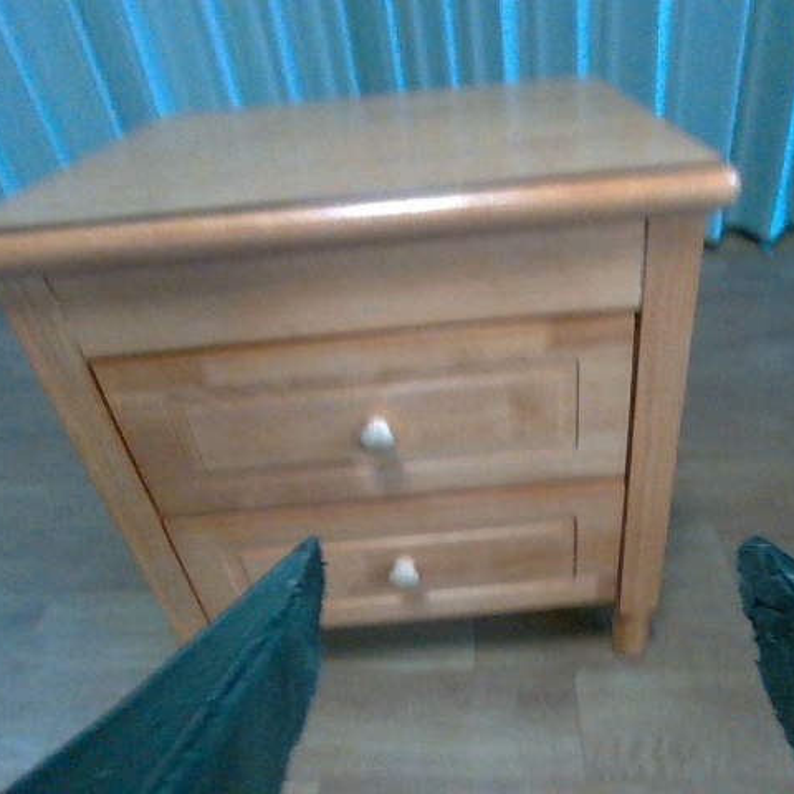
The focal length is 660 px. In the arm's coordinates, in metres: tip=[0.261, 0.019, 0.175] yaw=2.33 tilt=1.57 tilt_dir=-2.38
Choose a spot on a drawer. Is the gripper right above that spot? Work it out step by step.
Drawer: at (353, 412)
Where the gripper would land: below the picture
Offset right in the picture: about -0.108 m
Offset up in the picture: about 0.331 m
Picture right, in the arm's axes = (cos(yaw), sin(yaw)) = (cos(2.33), sin(2.33)) = (-0.688, 0.725)
Picture up, in the arm's axes = (-sin(yaw), cos(yaw)) = (-0.725, -0.688)
Move = offset right * picture right + offset up * picture up = -0.108 * (-0.688, 0.725) + 0.331 * (-0.725, -0.688) = (-0.166, -0.306) m
Target = tip + move = (0.261, 0.019) + (-0.166, -0.306) = (0.095, -0.287) m
Length of the move = sqrt((-0.166)^2 + (-0.306)^2) = 0.348 m
Lined up (within 0.02 m)? 0.348 >= 0.02, so no
